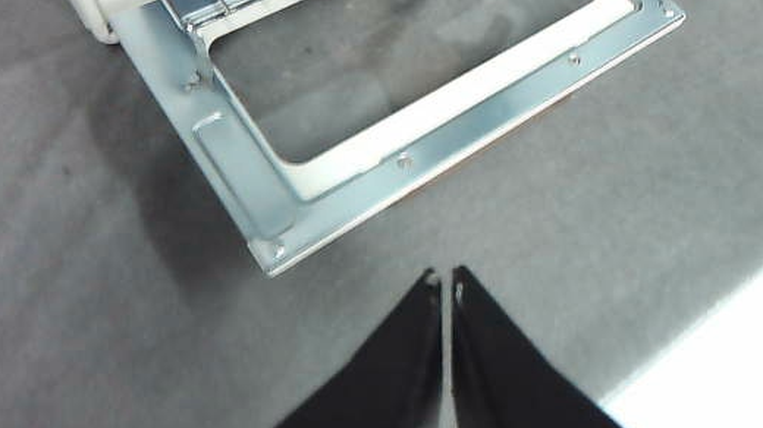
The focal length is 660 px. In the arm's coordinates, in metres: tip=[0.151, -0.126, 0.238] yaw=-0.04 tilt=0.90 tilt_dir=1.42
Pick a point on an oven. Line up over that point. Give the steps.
Oven: at (330, 57)
Going straight down, the gripper lands at: (388, 416)
Error right in the image: about -0.045 m
Error up in the image: about 0.200 m
Image right, in the arm's axes = (cos(yaw), sin(yaw)) = (cos(-0.04), sin(-0.04)) = (0.999, -0.040)
Image up, in the arm's axes = (-sin(yaw), cos(yaw)) = (0.040, 0.999)
Move = error right * image right + error up * image up = -0.045 * (0.999, -0.040) + 0.200 * (0.040, 0.999) = (-0.037, 0.202) m
New position = tip + move = (0.151, -0.126) + (-0.037, 0.202) = (0.114, 0.076) m
Length of the move = sqrt((-0.037)^2 + 0.202^2) = 0.205 m
Already lined up (within 0.02 m)? 0.205 >= 0.02, so no
